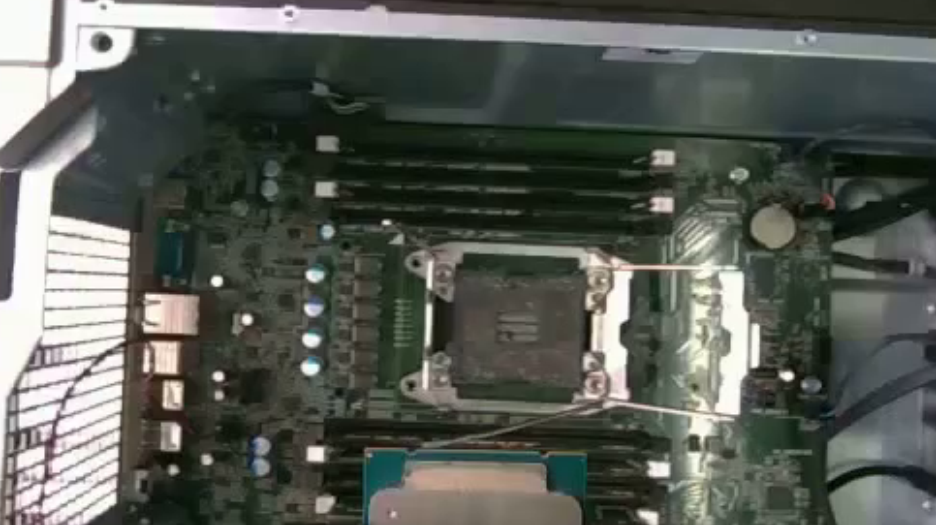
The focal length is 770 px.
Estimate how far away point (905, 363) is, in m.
0.388
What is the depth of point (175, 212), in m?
0.394
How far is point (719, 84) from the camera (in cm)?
29.1
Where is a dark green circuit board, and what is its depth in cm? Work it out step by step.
Position in the image: (312, 233)
Edge pixels: (197, 370), (825, 379)
Size in the image = sqrt((825 - 197)^2 + (379 - 370)^2) = 628 px
Real size: about 31.7 cm
Depth = focal length * real size / size in the image = 770 * 31.7 / 628 = 38.9 cm
